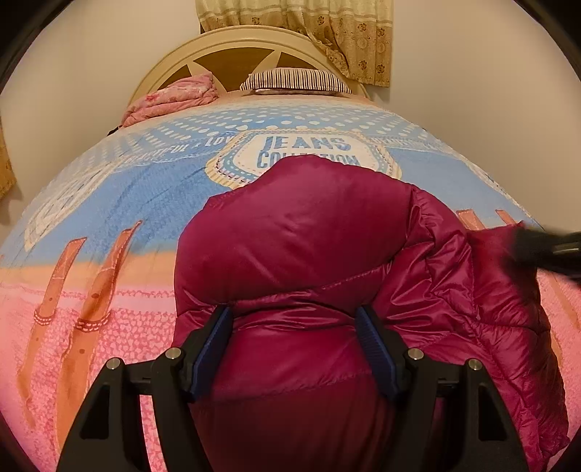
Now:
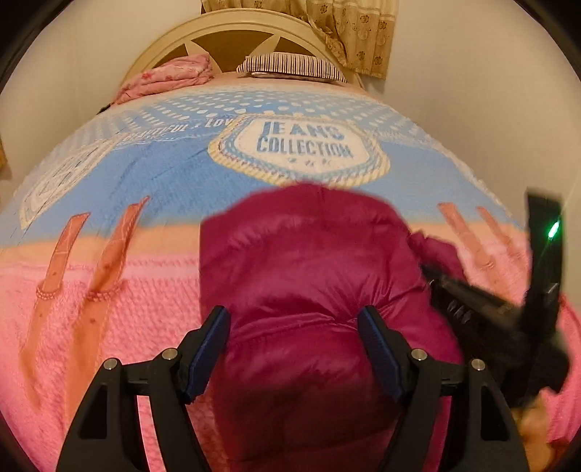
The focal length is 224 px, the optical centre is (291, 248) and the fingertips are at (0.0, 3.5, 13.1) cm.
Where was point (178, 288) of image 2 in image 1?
[164, 323]
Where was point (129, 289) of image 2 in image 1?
[116, 321]
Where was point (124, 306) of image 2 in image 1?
[111, 339]
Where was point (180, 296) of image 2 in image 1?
[166, 332]
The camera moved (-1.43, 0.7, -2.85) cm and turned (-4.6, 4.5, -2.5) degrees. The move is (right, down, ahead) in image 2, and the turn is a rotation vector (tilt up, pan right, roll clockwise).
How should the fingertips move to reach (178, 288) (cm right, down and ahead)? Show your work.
Match in image 1: (164, 323)
Lens distortion: too large to triangulate
Depth by eye ≈ 16.4 cm
Right of the camera ≈ -9.3 cm
Down from the camera ≈ 3.2 cm
From the fingertips = (right, down, depth) - fingertips = (-9.3, 3.2, 16.4) - (0.0, 3.5, 13.1) = (-9.3, -0.3, 3.3) cm
If I closed now, would that point be between the fingertips? no
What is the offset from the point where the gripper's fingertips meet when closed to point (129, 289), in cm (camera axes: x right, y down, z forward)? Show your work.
Match in image 1: (116, 321)
Lens distortion: too large to triangulate
Depth by eye ≈ 15.4 cm
Right of the camera ≈ -14.1 cm
Down from the camera ≈ 3.5 cm
From the fingertips = (right, down, depth) - fingertips = (-14.1, 3.5, 15.4) - (0.0, 3.5, 13.1) = (-14.1, 0.0, 2.3) cm
If I closed now, would that point be between the fingertips? no
